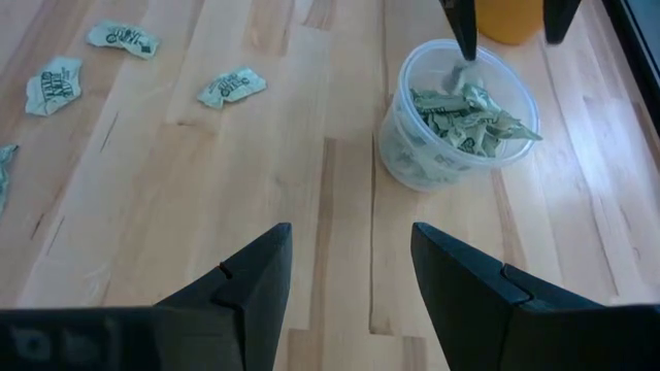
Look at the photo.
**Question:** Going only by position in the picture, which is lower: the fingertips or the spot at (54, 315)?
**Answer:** the spot at (54, 315)

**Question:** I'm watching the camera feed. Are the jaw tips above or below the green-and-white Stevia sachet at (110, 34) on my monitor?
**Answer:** below

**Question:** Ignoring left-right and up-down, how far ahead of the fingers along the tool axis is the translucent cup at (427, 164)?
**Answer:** 0.133 m

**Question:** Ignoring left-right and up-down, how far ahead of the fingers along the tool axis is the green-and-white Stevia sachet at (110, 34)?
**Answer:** 0.212 m

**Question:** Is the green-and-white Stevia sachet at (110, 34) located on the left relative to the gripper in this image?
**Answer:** yes

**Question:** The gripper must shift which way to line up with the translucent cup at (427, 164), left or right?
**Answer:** right

